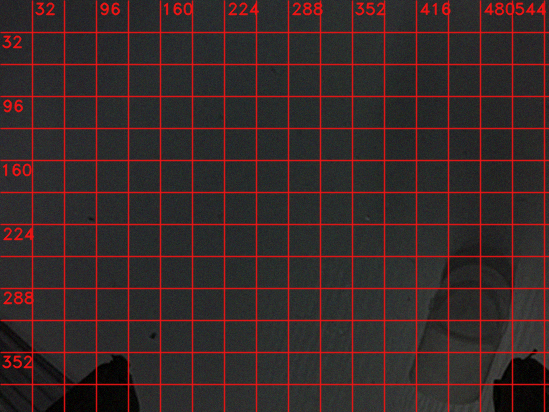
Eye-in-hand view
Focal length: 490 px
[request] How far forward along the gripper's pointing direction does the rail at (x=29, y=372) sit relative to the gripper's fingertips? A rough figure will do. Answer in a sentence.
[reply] The axial distance from the jaws to the rail at (x=29, y=372) is 7in.
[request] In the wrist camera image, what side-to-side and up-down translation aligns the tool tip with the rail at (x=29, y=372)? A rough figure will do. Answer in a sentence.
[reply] In the plane at right angles to the fingers, the tool must move to align with the rail at (x=29, y=372) by 10in left and 10in down.
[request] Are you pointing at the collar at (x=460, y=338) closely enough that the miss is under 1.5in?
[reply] no
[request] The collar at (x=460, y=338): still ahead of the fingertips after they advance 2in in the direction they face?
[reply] yes
